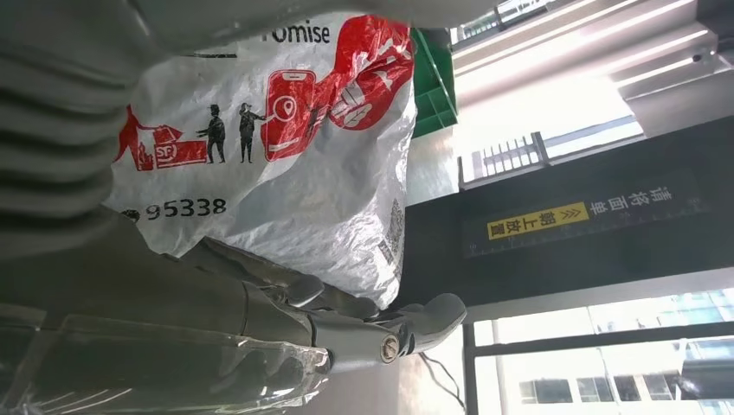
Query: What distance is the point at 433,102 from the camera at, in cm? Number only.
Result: 60.2
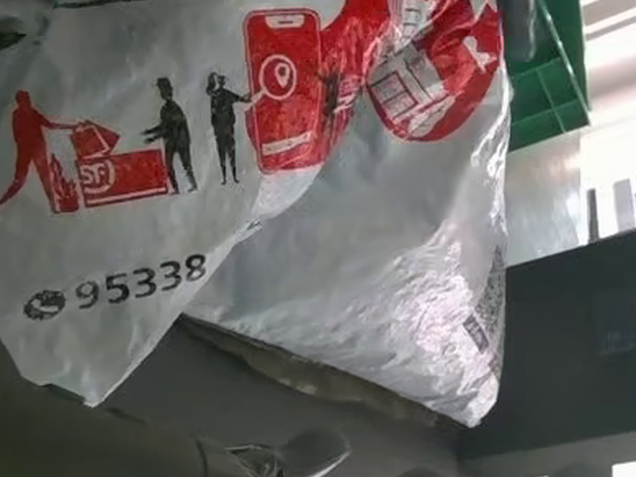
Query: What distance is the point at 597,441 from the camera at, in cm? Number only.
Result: 33.7
